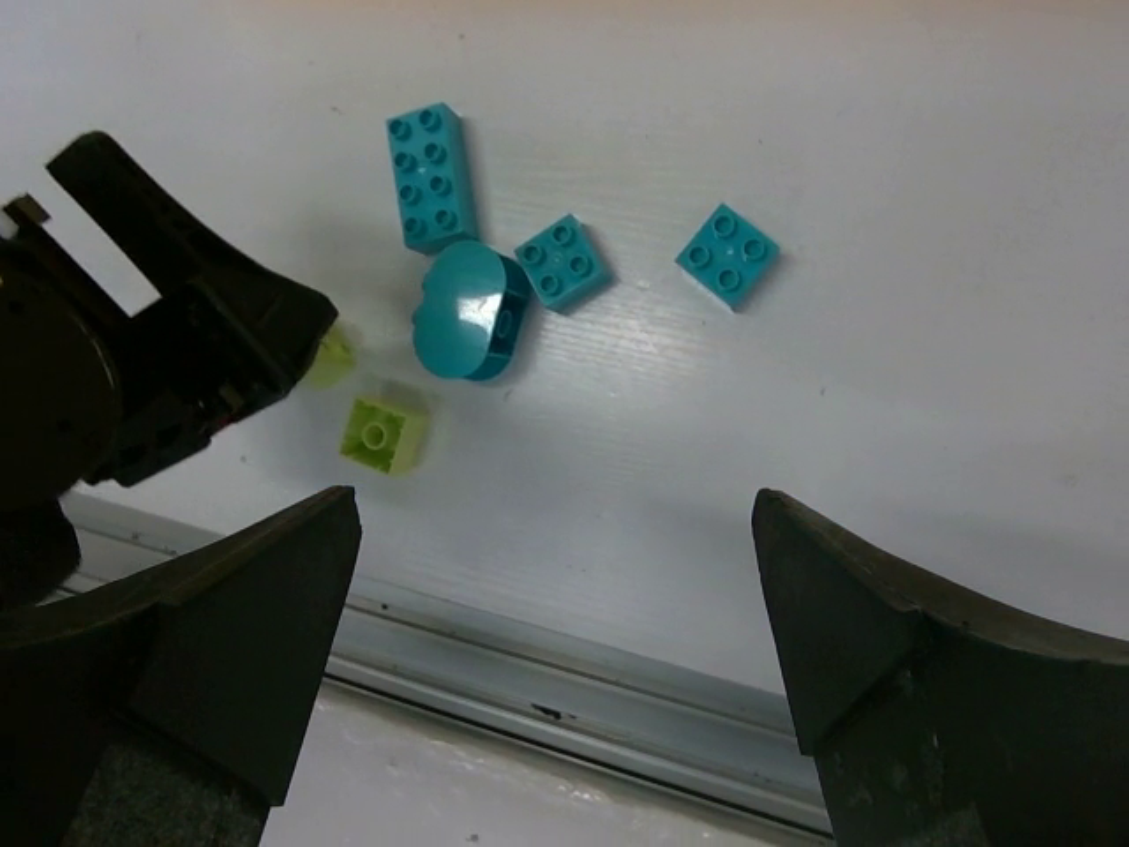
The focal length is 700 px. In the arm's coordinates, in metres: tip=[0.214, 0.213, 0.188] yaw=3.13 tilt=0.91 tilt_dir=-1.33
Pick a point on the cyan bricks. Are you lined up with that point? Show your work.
Cyan bricks: at (463, 314)
Spot straight below the gripper: (686, 460)
Gap right in the picture ≈ -0.095 m
Gap up in the picture ≈ 0.065 m
Picture right, in the arm's axes = (cos(yaw), sin(yaw)) = (cos(3.13), sin(3.13)) = (-1.000, 0.012)
Picture up, in the arm's axes = (-sin(yaw), cos(yaw)) = (-0.012, -1.000)
Move = gap right × picture right + gap up × picture up = -0.095 × (-1.000, 0.012) + 0.065 × (-0.012, -1.000) = (0.094, -0.066) m
Goal = tip + move = (0.214, 0.213) + (0.094, -0.066) = (0.308, 0.147) m
Length of the move = √(0.094² + (-0.066)²) = 0.115 m
Lined up (within 0.02 m)? 0.115 ≥ 0.02, so no
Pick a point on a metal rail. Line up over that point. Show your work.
Metal rail: at (583, 678)
Spot straight below the gripper: (686, 460)
Gap right in the picture ≈ -0.053 m
Gap up in the picture ≈ -0.110 m
Picture right, in the arm's axes = (cos(yaw), sin(yaw)) = (cos(3.13), sin(3.13)) = (-1.000, 0.012)
Picture up, in the arm's axes = (-sin(yaw), cos(yaw)) = (-0.012, -1.000)
Move = gap right × picture right + gap up × picture up = -0.053 × (-1.000, 0.012) + (-0.110) × (-0.012, -1.000) = (0.054, 0.109) m
Goal = tip + move = (0.214, 0.213) + (0.054, 0.109) = (0.268, 0.322) m
Length of the move = √(0.054² + 0.109²) = 0.122 m
Lined up before moving (within 0.02 m)? 0.122 ≥ 0.02, so no
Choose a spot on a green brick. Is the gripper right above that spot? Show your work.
Green brick: at (385, 433)
Spot straight below the gripper: (686, 460)
Gap right in the picture ≈ -0.141 m
Gap up in the picture ≈ 0.011 m
Picture right, in the arm's axes = (cos(yaw), sin(yaw)) = (cos(3.13), sin(3.13)) = (-1.000, 0.012)
Picture up, in the arm's axes = (-sin(yaw), cos(yaw)) = (-0.012, -1.000)
Move = gap right × picture right + gap up × picture up = -0.141 × (-1.000, 0.012) + 0.011 × (-0.012, -1.000) = (0.141, -0.013) m
Goal = tip + move = (0.214, 0.213) + (0.141, -0.013) = (0.355, 0.200) m
Length of the move = √(0.141² + (-0.013)²) = 0.142 m
Lined up (within 0.02 m)? 0.142 ≥ 0.02, so no
